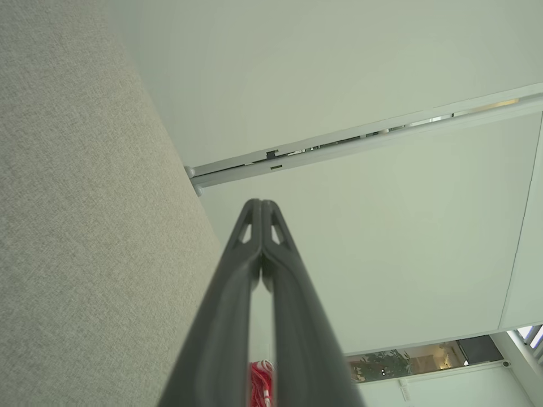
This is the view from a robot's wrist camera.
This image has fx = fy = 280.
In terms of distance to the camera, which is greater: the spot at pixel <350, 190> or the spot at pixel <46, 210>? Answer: the spot at pixel <350, 190>
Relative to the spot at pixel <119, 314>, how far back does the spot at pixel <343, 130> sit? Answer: 53.6 centimeters
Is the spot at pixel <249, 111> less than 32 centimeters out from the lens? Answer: no
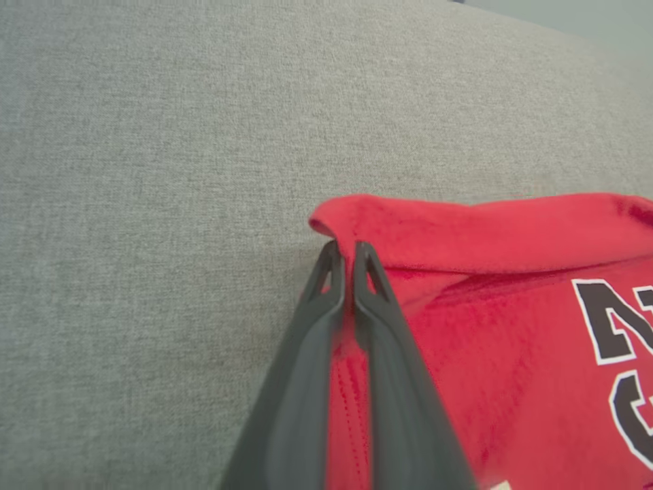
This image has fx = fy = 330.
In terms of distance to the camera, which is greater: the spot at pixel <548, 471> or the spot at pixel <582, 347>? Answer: the spot at pixel <582, 347>
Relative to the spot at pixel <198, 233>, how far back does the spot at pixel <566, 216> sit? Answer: 3.0 centimeters
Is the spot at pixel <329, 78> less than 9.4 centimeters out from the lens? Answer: no
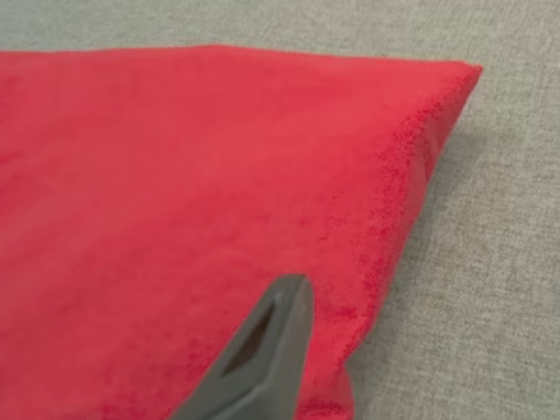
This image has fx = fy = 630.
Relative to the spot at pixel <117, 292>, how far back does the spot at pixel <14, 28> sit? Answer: 18.2 centimeters
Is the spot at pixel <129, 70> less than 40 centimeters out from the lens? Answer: yes
